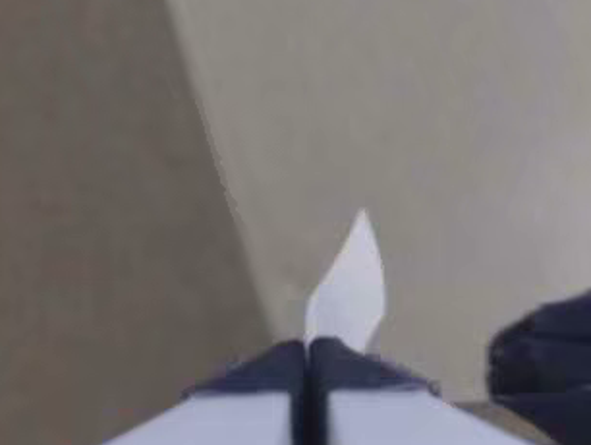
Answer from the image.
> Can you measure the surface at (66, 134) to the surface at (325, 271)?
4.6 cm
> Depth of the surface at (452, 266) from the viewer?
23.5 cm
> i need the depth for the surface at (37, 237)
19.7 cm
